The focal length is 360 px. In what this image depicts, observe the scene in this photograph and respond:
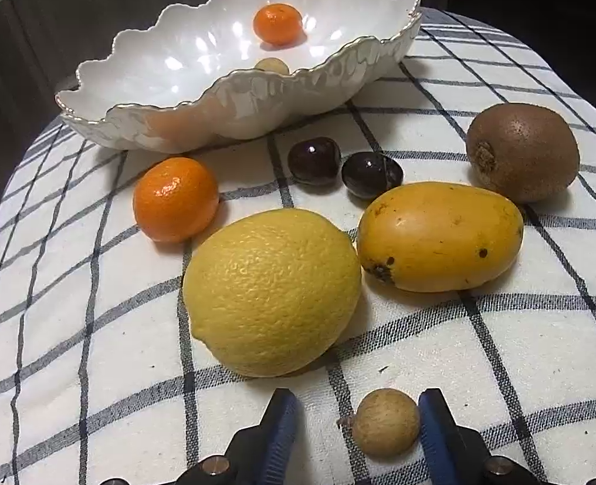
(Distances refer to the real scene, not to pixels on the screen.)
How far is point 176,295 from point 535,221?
0.185 metres

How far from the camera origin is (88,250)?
20.2 centimetres

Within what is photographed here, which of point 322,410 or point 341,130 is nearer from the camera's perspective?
point 322,410

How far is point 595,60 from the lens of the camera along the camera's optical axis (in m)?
0.365

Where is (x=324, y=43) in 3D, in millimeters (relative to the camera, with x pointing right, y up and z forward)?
(17, 194, 312)

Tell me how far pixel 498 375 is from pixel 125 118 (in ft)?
0.691

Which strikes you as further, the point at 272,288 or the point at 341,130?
the point at 341,130

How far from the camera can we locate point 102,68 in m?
0.275

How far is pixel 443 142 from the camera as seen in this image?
0.209 m

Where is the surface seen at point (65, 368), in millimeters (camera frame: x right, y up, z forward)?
(-125, -57, 153)

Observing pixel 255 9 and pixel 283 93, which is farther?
pixel 255 9

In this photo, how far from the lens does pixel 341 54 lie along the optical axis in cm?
16.3

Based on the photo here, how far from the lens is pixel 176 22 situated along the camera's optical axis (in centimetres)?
32.4

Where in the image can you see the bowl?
(173, 101)

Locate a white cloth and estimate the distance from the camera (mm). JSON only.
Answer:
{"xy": [566, 272], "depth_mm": 137}

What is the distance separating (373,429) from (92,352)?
14.0 centimetres

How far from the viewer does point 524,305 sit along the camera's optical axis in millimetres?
131

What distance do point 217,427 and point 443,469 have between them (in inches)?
3.38

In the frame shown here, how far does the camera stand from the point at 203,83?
0.303 m
